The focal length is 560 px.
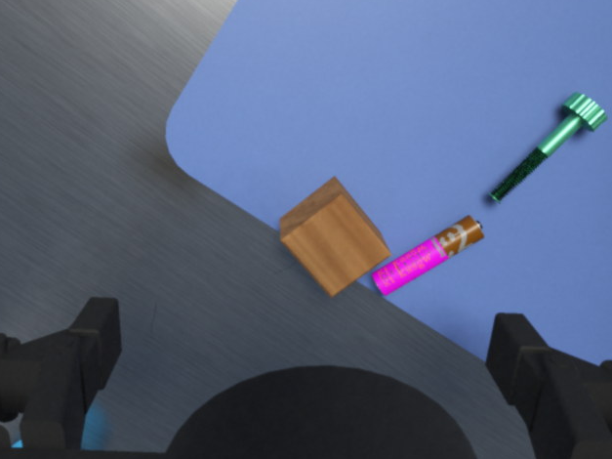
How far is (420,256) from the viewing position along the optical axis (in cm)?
21.7

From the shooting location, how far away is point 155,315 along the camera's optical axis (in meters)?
0.231

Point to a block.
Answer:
(333, 237)

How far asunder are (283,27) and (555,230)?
131 millimetres

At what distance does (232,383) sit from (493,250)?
123mm

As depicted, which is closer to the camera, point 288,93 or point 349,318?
point 288,93

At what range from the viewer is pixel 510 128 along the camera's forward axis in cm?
21.1

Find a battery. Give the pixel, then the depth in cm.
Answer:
[428, 255], 21.6 cm

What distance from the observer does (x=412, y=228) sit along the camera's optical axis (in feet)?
0.731

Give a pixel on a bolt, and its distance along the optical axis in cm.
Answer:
(575, 118), 20.1 cm

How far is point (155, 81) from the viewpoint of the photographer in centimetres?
19.8

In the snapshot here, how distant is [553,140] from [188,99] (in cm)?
13.0

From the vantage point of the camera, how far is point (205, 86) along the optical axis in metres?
0.199

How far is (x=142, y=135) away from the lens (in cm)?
20.5

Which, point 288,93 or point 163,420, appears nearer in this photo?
point 288,93

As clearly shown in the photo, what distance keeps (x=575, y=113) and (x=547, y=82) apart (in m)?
0.015

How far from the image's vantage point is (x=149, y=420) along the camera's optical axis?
25.0cm

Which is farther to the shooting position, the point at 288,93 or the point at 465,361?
the point at 465,361

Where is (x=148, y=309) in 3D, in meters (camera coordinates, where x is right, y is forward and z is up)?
(-0.065, 0.230, -0.033)

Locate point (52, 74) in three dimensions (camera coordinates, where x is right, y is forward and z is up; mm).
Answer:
(-90, 195, 55)
